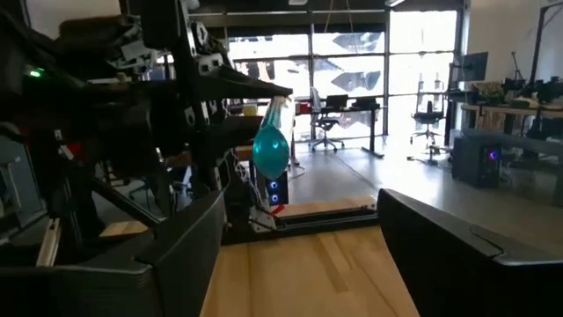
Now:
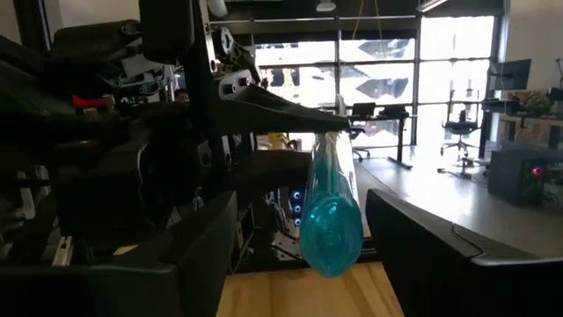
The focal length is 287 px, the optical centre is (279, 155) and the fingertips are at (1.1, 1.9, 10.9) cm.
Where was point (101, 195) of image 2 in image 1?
[124, 140]
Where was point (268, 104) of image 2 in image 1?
[234, 79]
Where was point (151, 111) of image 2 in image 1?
[149, 85]
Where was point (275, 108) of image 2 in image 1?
[240, 81]
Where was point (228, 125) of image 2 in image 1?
[205, 94]
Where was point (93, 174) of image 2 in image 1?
[119, 125]
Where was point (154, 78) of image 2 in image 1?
[144, 62]
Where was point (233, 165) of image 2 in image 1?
[211, 126]
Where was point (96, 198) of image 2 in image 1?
[120, 143]
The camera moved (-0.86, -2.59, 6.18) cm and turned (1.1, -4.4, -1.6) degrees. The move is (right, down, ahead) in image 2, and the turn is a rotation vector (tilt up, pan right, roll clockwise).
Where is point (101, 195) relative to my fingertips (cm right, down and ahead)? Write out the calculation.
Same point in image 1: (124, 140)
Lens distortion: small
Without the rotation = (124, 140) rotated by (-1.1, 4.4, 1.6) degrees = (152, 142)
Parallax in y = 142 − 195 = -53 px
Pixels from centre = 142 − 155 = -13 px
Depth = (focal length × move down − pixels from centre × move ahead) / parallax = (287 × (-2.59) − (-13) × 6.18) / (-53) = (-743.33 − (-80.34)) / (-53) = -662.99 / (-53) = 12.5 cm
Right of the camera = (x − centre x) × depth / focal length = (101 − 279) × 12.5 / 287 = -7.8 cm
Down from the camera = (y − centre y) × depth / focal length = (195 − 155) × 12.5 / 287 = 1.7 cm
Offset = (right, down, depth) − fingertips = (-7.8, 1.7, 12.5) − (1.1, 1.9, 10.9) = (-8.9, -0.2, 1.6) cm
Between the fingers? no
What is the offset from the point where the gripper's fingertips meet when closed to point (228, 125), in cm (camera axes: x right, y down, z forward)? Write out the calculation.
Same point in image 1: (205, 94)
Lens distortion: small
Without the rotation = (205, 94) rotated by (-1.1, 4.4, 1.6) degrees = (230, 99)
Parallax in y = 99 − 125 = -26 px
Pixels from centre = 99 − 155 = -56 px
Depth = (focal length × move down − pixels from centre × move ahead) / parallax = (287 × (-2.59) − (-56) × 6.18) / (-26) = (-743.33 − (-346.08)) / (-26) = -397.25 / (-26) = 15.3 cm
Right of the camera = (x − centre x) × depth / focal length = (228 − 279) × 15.3 / 287 = -2.7 cm
Down from the camera = (y − centre y) × depth / focal length = (125 − 155) × 15.3 / 287 = -1.6 cm
Offset = (right, down, depth) − fingertips = (-2.7, -1.6, 15.3) − (1.1, 1.9, 10.9) = (-3.8, -3.5, 4.4) cm
Between the fingers? no
